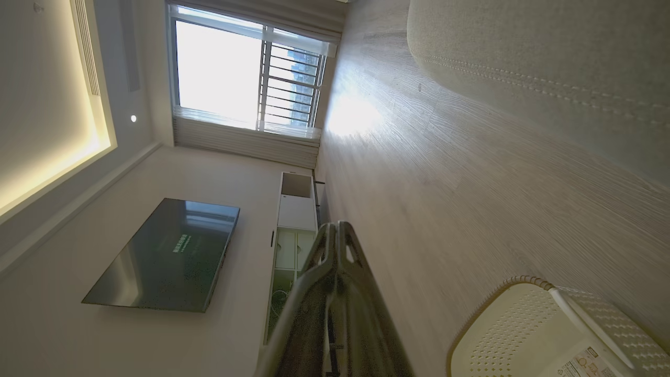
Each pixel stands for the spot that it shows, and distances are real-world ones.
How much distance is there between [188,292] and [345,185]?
4.267 feet

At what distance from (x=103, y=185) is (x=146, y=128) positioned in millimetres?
1093

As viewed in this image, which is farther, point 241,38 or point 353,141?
point 241,38

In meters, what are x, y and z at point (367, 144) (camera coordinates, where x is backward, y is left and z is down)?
(-1.646, -0.207, -0.280)

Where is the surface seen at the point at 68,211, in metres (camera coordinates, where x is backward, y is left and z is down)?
(-2.138, 2.266, 0.195)

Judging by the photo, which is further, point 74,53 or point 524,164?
point 74,53

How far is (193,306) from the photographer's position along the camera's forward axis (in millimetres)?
1617

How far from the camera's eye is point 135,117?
3.081m

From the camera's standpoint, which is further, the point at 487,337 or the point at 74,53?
the point at 74,53

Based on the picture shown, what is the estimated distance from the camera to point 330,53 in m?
3.312

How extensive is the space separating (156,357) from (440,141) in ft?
5.915

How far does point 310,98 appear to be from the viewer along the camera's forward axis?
11.970ft

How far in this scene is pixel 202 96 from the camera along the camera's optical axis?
11.400 feet

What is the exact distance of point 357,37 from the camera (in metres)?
2.259

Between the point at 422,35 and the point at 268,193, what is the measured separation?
280.2 cm

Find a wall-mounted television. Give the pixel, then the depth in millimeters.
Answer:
[167,256], 1885 millimeters

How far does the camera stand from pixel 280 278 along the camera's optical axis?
1649 mm

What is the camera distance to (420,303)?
87.0 centimetres

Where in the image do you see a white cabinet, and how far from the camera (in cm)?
[295,209], 219.1 cm
